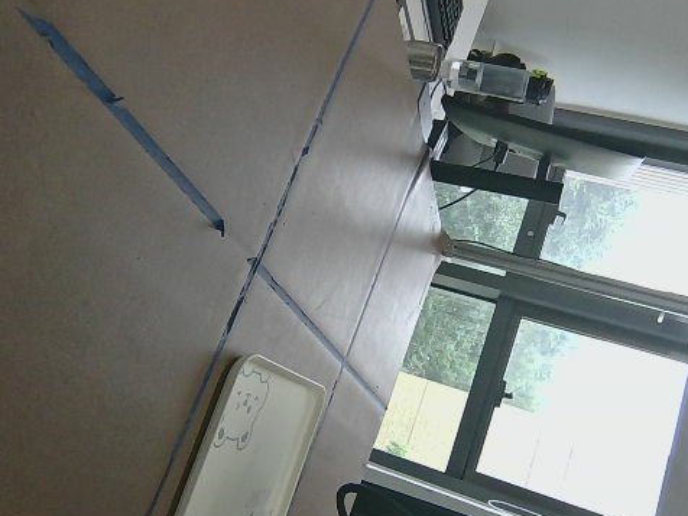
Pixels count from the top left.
Operator: what is the distance from camera to the spot at <268, 474> minus the distance to the spot at <13, 474>
Robot: The distance from the camera to the spot at <268, 474> minus the distance to the spot at <13, 474> comes out to 416 millimeters.
Operator: Tell me the distance from the camera to the spot at <9, 441>.
Robot: From the look of it, the spot at <9, 441> is 424 millimeters from the camera.
Operator: What's the spatial distance between the spot at <337, 328> and the spot at <13, 474>?
Robot: The spot at <337, 328> and the spot at <13, 474> sit about 571 millimeters from each other.
Operator: From where this photo was taken, how far away is the spot at <337, 328>?
Robot: The distance from the camera to the spot at <337, 328> is 967 millimeters.
Operator: 3000 millimeters — is the spot at <393, 362> closer than that to the camera? Answer yes or no.
Robot: yes
Operator: Is the spot at <119, 110> out past 1000 millimeters from the camera? Answer yes or no.
Robot: no
Operator: Tell me the distance from the viewpoint to the spot at <286, 295>.
Robot: The range from the camera to the spot at <286, 295> is 772 millimeters.
